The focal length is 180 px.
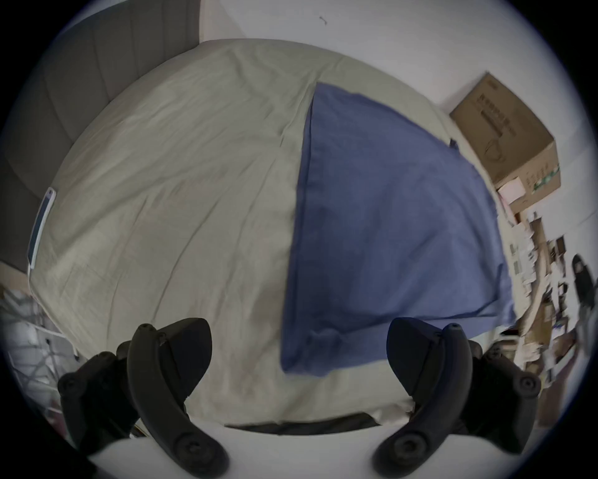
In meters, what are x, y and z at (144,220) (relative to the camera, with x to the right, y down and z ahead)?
(-0.160, -0.020, 0.136)

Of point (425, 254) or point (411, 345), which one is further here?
point (425, 254)

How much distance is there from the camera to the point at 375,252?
177 mm

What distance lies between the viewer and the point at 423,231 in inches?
8.07

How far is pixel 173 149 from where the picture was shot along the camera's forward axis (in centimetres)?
16.6

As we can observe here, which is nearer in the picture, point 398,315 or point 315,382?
point 315,382

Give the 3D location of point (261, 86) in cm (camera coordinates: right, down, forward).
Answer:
(-7.0, -28.3, 24.0)

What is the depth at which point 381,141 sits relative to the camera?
0.248m

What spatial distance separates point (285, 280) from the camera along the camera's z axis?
0.492ft

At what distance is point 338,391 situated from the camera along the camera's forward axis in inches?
4.83

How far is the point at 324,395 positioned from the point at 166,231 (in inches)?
8.37

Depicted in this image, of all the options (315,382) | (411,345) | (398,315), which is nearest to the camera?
(411,345)

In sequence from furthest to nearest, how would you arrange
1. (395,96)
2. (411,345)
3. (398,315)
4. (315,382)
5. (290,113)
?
(395,96) > (290,113) > (398,315) > (315,382) > (411,345)

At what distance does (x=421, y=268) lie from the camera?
18.6 centimetres

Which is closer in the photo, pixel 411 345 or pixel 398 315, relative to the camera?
pixel 411 345

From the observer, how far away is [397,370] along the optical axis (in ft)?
0.211

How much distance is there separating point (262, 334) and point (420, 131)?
521 mm

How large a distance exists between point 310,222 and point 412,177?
199 mm

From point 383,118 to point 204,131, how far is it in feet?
1.101

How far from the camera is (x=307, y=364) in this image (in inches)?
5.02

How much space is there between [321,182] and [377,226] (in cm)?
8.1

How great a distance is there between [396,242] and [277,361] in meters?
0.177

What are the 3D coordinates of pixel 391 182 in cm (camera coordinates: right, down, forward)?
(13.0, -8.1, 21.8)
